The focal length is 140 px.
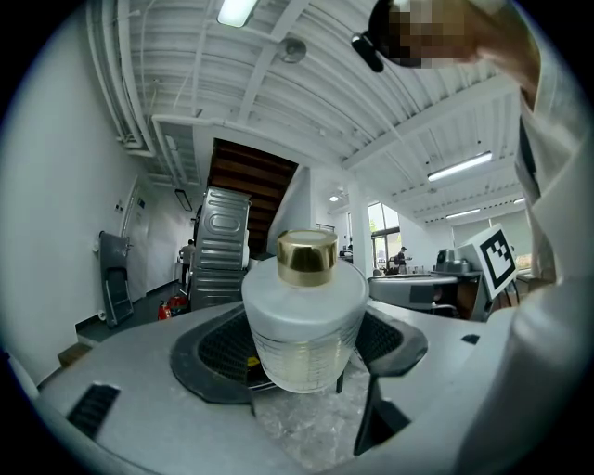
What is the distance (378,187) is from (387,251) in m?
5.096

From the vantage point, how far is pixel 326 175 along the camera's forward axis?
7.062 ft

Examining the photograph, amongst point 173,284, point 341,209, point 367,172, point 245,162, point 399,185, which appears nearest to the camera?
point 245,162

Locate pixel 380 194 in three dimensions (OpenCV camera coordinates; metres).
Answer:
(1.776, -0.913, 2.772)

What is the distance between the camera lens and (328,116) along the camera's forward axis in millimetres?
1344

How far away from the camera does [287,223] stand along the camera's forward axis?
94.69 inches

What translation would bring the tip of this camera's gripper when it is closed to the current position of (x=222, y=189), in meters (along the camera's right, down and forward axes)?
(-0.821, -0.540, 1.221)

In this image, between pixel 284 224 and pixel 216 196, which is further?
pixel 284 224

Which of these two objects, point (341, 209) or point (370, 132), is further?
point (341, 209)

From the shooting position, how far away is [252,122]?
1345 millimetres

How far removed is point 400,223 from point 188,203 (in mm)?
8329

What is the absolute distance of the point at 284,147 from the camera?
1580 mm

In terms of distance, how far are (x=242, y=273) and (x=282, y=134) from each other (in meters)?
1.698

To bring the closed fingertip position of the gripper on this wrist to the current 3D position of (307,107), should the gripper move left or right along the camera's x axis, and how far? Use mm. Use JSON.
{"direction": "right", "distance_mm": 85}

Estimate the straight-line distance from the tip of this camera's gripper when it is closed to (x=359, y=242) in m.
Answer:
2.169

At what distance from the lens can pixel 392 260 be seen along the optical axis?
509.3cm

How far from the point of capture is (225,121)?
3.750 feet

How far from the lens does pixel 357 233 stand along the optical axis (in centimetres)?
212.7

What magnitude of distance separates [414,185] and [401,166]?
88.1 cm

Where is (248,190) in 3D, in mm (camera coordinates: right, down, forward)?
(-829, -733, 2141)

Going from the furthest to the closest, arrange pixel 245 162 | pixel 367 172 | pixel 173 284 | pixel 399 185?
pixel 173 284, pixel 399 185, pixel 367 172, pixel 245 162

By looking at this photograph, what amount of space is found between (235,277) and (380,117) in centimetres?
243.9

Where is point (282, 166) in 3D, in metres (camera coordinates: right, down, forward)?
(-0.256, -1.061, 2.007)

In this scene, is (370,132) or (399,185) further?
(399,185)

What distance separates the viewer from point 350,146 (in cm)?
179.1

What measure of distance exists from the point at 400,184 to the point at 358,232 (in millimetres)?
1731

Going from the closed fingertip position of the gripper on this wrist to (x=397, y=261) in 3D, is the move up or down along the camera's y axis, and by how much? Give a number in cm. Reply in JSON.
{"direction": "down", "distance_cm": 96.9}
